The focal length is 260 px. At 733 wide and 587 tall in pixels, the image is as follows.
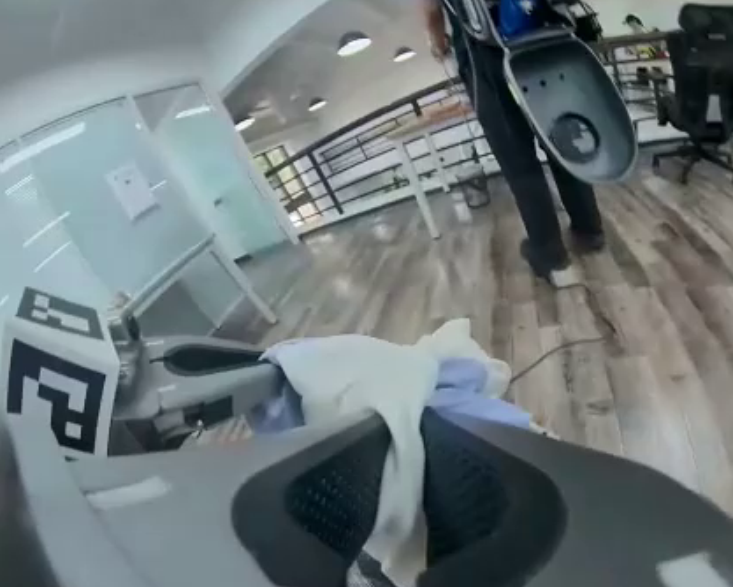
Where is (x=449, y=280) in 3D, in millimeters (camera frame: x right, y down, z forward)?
(427, -68, 1332)

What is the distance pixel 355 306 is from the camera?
1.582 meters

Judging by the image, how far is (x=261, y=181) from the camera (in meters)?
3.066

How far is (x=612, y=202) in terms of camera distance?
3.561 ft

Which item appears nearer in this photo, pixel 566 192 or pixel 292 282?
pixel 566 192

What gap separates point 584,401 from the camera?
1.906 ft

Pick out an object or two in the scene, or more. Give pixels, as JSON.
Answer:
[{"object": "cream garment", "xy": [366, 382]}]

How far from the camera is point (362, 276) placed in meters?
1.827

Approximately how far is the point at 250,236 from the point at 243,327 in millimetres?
1845

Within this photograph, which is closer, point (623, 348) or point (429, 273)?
point (623, 348)

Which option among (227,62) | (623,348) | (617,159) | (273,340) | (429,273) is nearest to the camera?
(617,159)

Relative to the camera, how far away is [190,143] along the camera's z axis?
242.9 cm

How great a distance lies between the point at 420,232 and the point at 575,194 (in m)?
1.144

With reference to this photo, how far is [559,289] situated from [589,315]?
189 millimetres

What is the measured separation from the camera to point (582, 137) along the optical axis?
1.690 feet

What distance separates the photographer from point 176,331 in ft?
7.042

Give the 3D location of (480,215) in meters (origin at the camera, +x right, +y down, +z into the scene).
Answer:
(0.793, -0.553, 1.701)

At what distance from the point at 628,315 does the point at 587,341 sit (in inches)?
7.60
